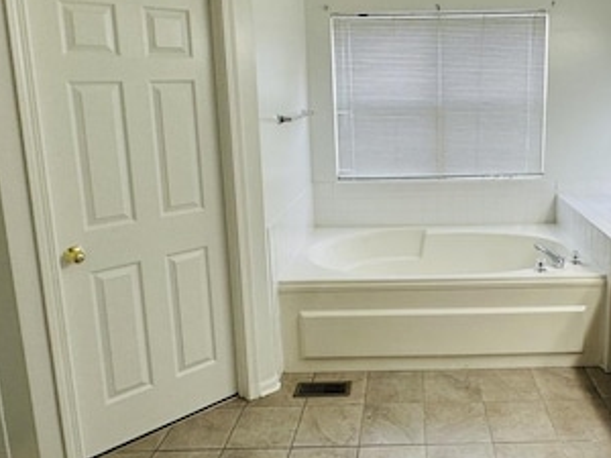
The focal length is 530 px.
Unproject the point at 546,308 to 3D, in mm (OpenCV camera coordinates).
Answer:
(1300, 427, 2692)

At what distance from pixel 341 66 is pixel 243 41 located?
49.9 inches

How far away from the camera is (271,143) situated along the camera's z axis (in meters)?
2.75

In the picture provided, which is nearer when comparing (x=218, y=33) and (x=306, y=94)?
(x=218, y=33)

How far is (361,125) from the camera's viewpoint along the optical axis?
3.60 metres

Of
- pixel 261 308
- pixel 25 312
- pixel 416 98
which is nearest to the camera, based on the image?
pixel 25 312

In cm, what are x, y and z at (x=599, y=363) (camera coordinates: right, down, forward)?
(161, 74, 272)

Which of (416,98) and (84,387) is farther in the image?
(416,98)

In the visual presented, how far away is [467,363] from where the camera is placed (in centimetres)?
288

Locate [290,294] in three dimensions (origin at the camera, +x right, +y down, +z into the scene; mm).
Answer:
(-44, 324, 2907)

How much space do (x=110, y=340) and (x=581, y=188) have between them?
2.94 metres

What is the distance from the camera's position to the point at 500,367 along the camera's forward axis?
9.33 feet

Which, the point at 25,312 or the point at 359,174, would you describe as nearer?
the point at 25,312

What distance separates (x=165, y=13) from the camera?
2.26m

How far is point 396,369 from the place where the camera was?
2.96 m

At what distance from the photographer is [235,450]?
2.52 m

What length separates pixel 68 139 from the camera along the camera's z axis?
87.9 inches

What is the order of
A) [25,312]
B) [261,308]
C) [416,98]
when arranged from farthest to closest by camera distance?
1. [416,98]
2. [261,308]
3. [25,312]

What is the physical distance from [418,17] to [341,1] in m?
0.52

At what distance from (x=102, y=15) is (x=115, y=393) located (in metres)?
1.56

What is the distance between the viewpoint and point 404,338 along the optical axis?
114 inches

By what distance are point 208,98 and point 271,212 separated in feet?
2.18

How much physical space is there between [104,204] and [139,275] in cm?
34
